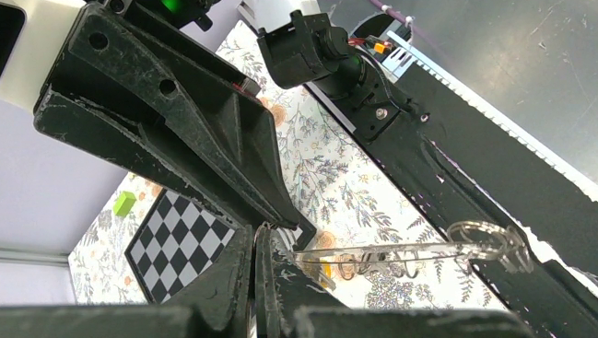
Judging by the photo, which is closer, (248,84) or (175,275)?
(248,84)

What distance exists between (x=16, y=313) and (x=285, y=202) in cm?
14.6

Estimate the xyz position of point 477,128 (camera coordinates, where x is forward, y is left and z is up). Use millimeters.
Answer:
(448, -193, 43)

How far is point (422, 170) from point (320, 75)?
162mm

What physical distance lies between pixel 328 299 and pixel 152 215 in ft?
2.31

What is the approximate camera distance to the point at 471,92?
0.46 meters

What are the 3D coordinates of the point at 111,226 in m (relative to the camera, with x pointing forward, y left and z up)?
(0.837, 0.416, -0.126)

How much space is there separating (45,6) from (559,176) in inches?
16.92

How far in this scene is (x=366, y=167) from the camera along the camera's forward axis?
0.52m

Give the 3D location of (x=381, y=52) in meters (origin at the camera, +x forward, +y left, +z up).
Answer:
(0.547, -0.108, 0.154)

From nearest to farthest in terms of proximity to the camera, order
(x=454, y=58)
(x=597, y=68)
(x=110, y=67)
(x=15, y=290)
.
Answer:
(x=110, y=67) < (x=597, y=68) < (x=454, y=58) < (x=15, y=290)

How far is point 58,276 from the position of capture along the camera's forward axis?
2.928ft

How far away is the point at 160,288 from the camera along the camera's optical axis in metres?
0.66

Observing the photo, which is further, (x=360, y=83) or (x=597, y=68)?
(x=360, y=83)

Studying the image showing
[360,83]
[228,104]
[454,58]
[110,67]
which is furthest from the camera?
[360,83]

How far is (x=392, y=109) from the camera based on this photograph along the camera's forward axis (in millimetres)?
506

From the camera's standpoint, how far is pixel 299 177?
574mm

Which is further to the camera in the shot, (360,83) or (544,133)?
(360,83)

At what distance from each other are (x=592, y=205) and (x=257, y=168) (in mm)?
341

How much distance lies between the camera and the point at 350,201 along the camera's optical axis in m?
0.52

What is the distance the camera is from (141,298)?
716 mm

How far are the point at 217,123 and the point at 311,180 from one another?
1.220 ft

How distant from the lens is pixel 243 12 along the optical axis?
74.5 cm
